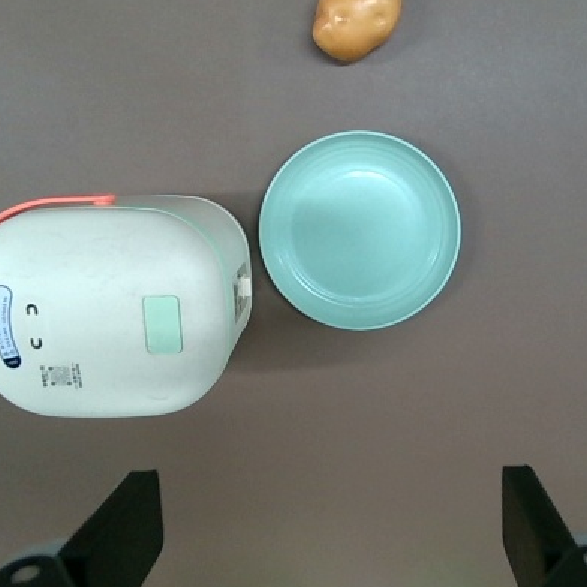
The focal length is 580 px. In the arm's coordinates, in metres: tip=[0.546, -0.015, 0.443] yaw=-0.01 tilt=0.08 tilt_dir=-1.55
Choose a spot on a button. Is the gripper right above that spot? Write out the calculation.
Button: at (162, 310)
Going straight down, the gripper lands at: (364, 224)
Offset right in the image ≈ -0.144 m
Offset up in the image ≈ -0.032 m
Image right, in the arm's axes = (cos(yaw), sin(yaw)) = (cos(-0.01), sin(-0.01)) = (1.000, -0.010)
Image up, in the arm's axes = (-sin(yaw), cos(yaw)) = (0.010, 1.000)
Move = offset right * image right + offset up * image up = -0.144 * (1.000, -0.010) + (-0.032) * (0.010, 1.000) = (-0.144, -0.031) m
Target = tip + move = (0.546, -0.015) + (-0.144, -0.031) = (0.402, -0.046) m
Length of the move = sqrt((-0.144)^2 + (-0.031)^2) = 0.147 m
Lined up (within 0.02 m)? 0.147 >= 0.02, so no
